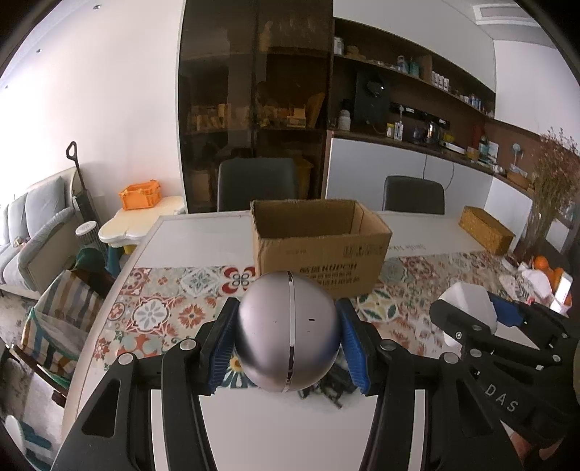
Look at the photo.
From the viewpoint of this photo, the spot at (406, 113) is 132.9 centimetres away.
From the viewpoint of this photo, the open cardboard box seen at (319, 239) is 33.3 centimetres away.
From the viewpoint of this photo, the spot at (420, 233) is 69.1 centimetres away.
